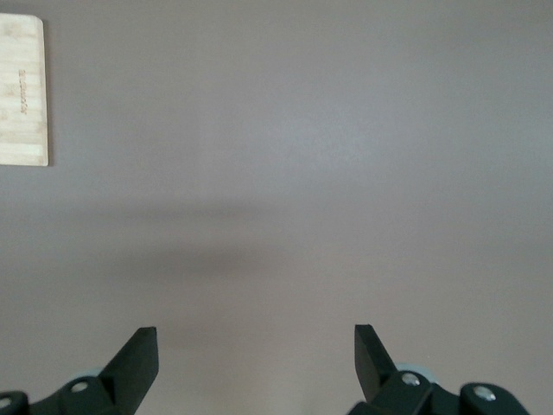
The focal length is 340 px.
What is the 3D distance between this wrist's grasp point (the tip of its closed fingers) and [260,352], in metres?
0.502

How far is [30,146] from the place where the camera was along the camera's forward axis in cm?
56.1

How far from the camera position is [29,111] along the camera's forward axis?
0.556 m

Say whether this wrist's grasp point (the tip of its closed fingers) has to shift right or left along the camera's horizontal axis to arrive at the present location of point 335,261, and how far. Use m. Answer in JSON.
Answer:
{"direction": "right", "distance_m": 0.114}

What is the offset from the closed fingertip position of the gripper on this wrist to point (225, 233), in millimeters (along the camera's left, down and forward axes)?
(84, -15, 432)

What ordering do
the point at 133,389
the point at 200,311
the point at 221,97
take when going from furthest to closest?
the point at 200,311 → the point at 221,97 → the point at 133,389

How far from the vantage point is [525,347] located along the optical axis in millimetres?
635

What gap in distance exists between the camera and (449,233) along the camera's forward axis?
609 mm

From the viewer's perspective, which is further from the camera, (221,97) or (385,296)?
(385,296)

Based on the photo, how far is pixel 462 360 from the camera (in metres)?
0.635

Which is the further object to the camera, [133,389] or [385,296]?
[385,296]

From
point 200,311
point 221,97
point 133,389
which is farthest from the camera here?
point 200,311

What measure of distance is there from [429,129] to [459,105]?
6.7cm

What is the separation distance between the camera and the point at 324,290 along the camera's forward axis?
2.009ft

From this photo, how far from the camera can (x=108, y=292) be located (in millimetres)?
599

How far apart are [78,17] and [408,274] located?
0.725m

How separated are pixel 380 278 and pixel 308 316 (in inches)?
5.88

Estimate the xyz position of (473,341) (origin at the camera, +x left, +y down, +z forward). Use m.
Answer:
(-0.372, 0.254, 0.631)

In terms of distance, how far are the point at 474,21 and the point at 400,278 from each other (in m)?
0.469

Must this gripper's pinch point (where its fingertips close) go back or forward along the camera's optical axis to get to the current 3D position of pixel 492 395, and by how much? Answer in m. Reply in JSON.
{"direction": "back", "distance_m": 0.071}

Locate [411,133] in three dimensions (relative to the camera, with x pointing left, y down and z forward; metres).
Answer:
(-0.235, -0.133, 0.588)

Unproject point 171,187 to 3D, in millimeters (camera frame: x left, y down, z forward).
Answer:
(187, -38, 585)

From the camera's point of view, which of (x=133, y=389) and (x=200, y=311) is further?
(x=200, y=311)

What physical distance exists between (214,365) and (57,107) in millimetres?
534

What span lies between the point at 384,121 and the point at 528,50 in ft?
0.912

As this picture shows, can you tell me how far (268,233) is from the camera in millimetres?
598

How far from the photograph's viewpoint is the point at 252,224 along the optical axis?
0.595 meters
